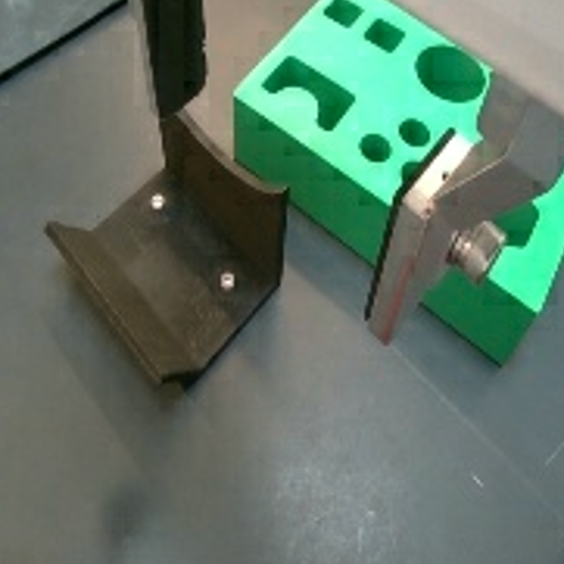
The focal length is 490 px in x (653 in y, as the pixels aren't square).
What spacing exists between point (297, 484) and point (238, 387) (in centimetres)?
5.8

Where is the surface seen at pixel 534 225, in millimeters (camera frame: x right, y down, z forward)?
(165, -28, 329)

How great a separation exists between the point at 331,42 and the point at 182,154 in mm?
139

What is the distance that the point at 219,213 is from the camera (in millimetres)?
342

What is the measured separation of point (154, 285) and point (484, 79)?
0.919 ft

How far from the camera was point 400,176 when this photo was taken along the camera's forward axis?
336mm

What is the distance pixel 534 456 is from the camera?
30.2 centimetres

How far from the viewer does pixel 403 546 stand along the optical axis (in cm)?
27.4

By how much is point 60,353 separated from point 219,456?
0.12 metres

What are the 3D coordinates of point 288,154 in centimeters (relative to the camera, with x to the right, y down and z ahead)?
(0.4, -6.9, 35.1)

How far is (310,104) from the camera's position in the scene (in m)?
0.35

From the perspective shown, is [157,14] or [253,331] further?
[253,331]

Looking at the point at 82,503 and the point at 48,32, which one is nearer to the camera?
the point at 82,503

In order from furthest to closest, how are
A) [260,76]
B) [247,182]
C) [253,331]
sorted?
1. [260,76]
2. [253,331]
3. [247,182]

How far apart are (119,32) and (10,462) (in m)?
0.32

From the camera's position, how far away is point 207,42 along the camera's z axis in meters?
0.46

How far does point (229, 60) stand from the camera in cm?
44.7

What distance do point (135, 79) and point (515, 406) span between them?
1.182 feet

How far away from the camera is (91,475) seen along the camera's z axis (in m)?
0.28

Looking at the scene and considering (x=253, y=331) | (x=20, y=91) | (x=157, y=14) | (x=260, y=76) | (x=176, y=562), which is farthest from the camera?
(x=20, y=91)

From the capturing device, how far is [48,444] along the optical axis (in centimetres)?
28.4

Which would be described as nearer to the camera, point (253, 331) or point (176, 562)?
point (176, 562)

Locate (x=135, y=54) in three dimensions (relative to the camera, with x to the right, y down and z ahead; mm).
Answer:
(-137, -160, 445)
